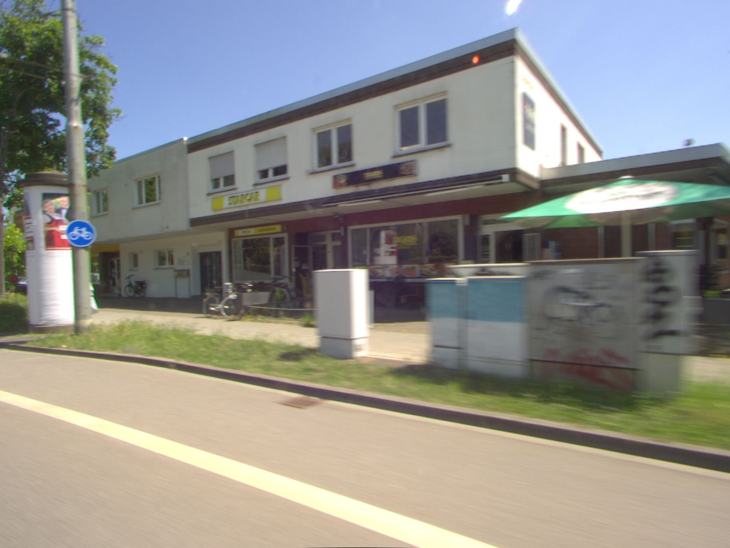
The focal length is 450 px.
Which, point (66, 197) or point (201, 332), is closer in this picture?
point (201, 332)

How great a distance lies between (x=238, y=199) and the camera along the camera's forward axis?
17.4 metres

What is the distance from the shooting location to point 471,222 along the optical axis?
14043mm

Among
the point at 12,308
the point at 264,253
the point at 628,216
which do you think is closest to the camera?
the point at 628,216

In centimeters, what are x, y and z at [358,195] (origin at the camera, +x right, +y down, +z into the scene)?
(-20, -232, 1389)

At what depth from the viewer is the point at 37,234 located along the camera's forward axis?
38.1 ft

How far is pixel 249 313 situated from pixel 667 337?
448 inches

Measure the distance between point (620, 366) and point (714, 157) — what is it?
8772mm

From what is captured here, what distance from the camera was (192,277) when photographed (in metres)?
22.5

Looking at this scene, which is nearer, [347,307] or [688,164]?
[347,307]

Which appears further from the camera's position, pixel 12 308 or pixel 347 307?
pixel 12 308

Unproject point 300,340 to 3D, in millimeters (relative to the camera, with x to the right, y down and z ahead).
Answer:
(-1262, 1253, 8716)

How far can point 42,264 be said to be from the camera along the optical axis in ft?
38.1

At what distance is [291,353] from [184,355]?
86.0 inches

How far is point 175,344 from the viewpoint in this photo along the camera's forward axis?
8.94 m

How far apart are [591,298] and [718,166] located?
8551 millimetres

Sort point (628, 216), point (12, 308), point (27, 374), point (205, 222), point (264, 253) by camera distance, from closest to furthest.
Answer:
point (27, 374), point (628, 216), point (12, 308), point (205, 222), point (264, 253)

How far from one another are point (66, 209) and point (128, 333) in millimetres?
4324

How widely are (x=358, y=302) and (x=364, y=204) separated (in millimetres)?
8147

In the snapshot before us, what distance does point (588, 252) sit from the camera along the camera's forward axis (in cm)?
1327

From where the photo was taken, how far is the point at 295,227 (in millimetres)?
18440

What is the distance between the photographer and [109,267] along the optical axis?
28512 mm

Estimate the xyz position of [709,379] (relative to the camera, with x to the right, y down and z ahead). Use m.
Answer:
(3.62, 1.07, 4.76)
